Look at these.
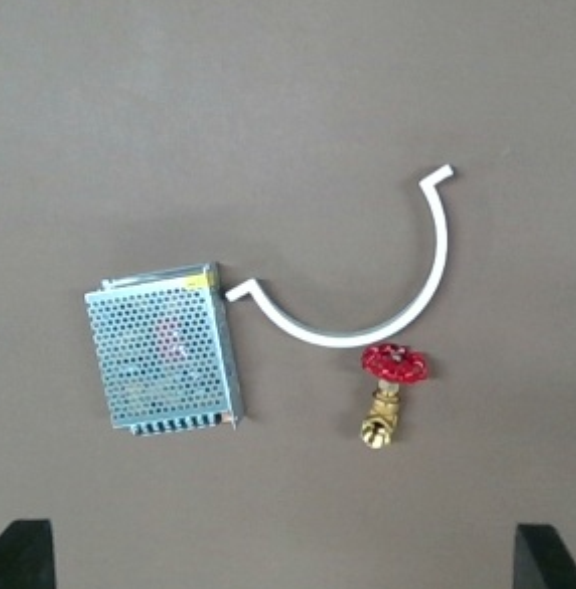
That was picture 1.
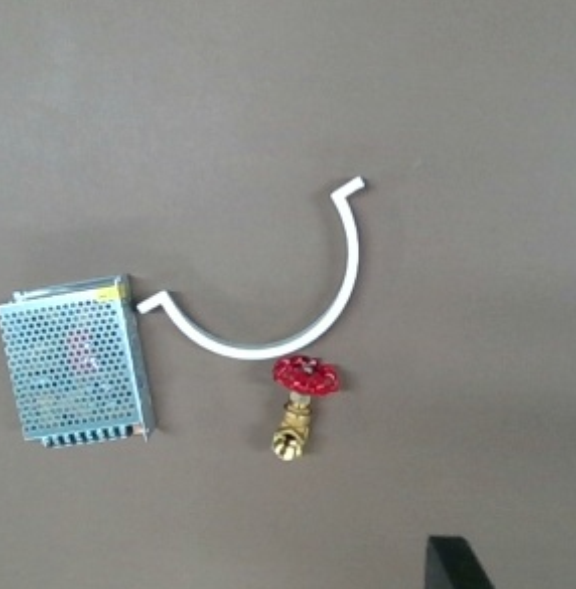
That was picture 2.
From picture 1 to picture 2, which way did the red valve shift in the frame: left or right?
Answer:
left
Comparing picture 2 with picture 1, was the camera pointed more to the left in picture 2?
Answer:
no
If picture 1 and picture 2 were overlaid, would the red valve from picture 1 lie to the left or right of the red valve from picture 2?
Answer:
right
